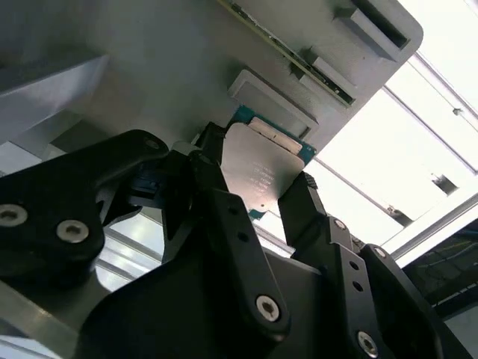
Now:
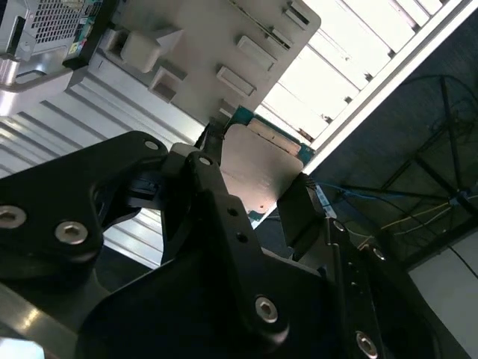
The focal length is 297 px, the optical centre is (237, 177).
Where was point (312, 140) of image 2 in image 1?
hidden
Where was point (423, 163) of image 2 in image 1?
hidden
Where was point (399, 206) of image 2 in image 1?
hidden
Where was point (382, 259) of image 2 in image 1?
on the gripper
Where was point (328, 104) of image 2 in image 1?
[407, 196]
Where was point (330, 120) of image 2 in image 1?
[406, 221]
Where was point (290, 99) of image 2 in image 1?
[335, 188]
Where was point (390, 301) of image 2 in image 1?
on the gripper
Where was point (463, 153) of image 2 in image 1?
out of view
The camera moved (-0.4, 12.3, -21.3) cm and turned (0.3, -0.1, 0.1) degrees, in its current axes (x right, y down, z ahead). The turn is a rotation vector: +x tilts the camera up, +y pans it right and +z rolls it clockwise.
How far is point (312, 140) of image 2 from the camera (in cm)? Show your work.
In image 1: hidden, so can't triangulate
Depth ≈ 46.9 cm
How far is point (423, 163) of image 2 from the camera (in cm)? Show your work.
In image 1: hidden, so can't triangulate
Depth ≈ 133.2 cm
